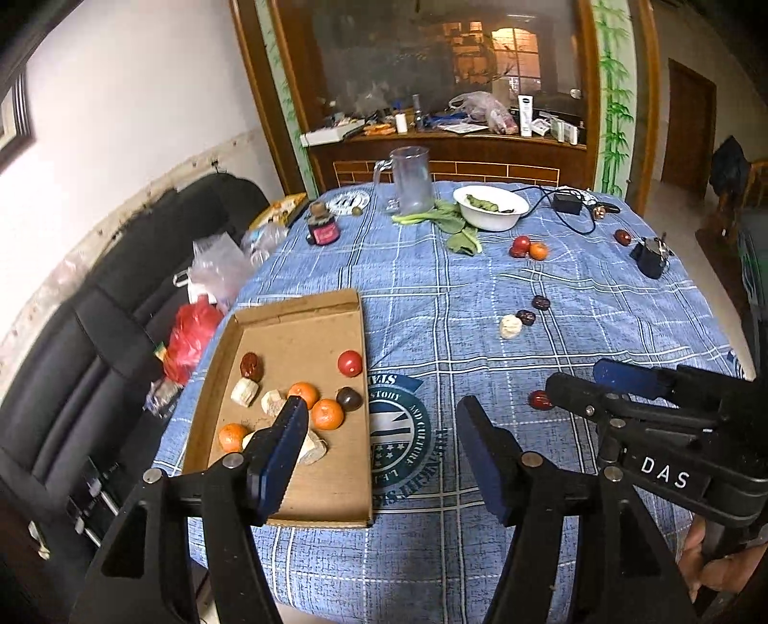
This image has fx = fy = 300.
Relative to the photo, should the white bowl at column 510, row 204 be pushed down or up so it arrives at the shallow cardboard tray at column 300, row 336?
down

Does the white bowl at column 510, row 204 appear to the left or to the right of the red round fruit at column 350, row 363 in the frame?
right

If the red round fruit at column 350, row 363 is the reference, is the white bowl at column 510, row 204 farther from the camera or closer?
farther

